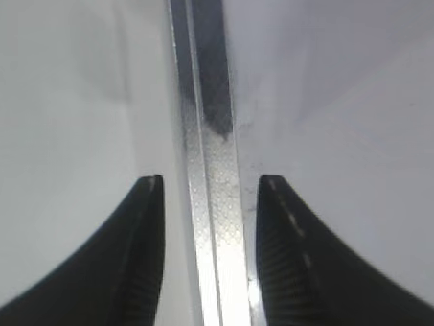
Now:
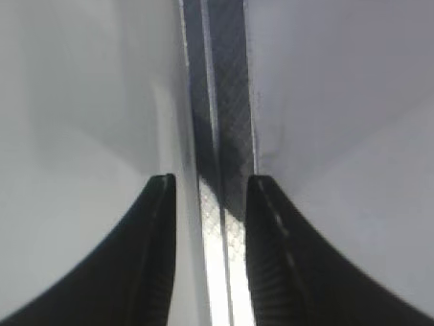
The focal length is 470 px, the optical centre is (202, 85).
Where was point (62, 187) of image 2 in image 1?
[71, 151]
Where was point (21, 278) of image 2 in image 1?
[36, 231]
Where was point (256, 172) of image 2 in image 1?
[234, 139]
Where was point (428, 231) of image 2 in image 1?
[385, 193]
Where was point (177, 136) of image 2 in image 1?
[167, 108]
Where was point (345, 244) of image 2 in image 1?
[313, 204]
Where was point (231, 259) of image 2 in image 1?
[215, 216]
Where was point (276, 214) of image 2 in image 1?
on the gripper
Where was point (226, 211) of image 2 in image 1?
[209, 173]
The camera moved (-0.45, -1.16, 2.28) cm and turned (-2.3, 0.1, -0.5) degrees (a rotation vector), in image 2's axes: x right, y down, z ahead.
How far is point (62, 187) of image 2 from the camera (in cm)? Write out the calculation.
In image 1: (71, 151)
Lens distortion: small
Without the rotation = (71, 151) rotated by (2.3, -0.1, 0.5) degrees = (70, 131)
Parallax in y = 131 − 187 = -56 px
Pixels from centre = 131 − 85 = 46 px
Depth = (focal length × move down − pixels from centre × move ahead) / parallax = (470 × (-1.16) − 46 × 2.28) / (-56) = (-545.2 − 104.88) / (-56) = -650.08 / (-56) = 11.6 cm
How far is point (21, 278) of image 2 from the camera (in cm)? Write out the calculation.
In image 1: (36, 231)
Lens distortion: small
Without the rotation = (36, 231) rotated by (2.3, -0.1, 0.5) degrees = (36, 209)
Parallax in y = 209 − 278 = -69 px
Pixels from centre = 209 − 85 = 124 px
Depth = (focal length × move down − pixels from centre × move ahead) / parallax = (470 × (-1.16) − 124 × 2.28) / (-69) = (-545.2 − 282.72) / (-69) = -827.92 / (-69) = 12.0 cm
